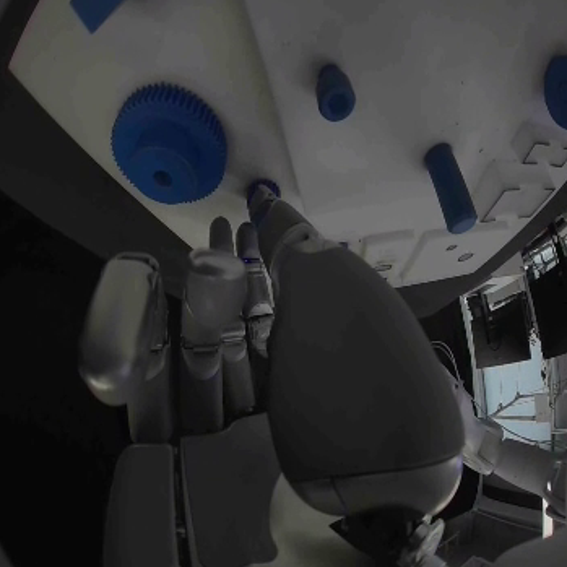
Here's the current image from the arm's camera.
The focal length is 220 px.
The blue gear located at (166,138) lies at roughly 3.2 in from the camera.
Point (228,215) and the blue gear located at (166,138) are 3.2 in apart.
The segment joining point (353,176) and point (471,140) has a length of 2.9 in.
The estimated distance from point (234,138) to point (251,51) is 1.6 in.
Between point (234,138) and point (251,51), the one more in the foreground is point (251,51).
Comparing how far point (228,215) and point (340,186) are from the camera, the farther is point (228,215).
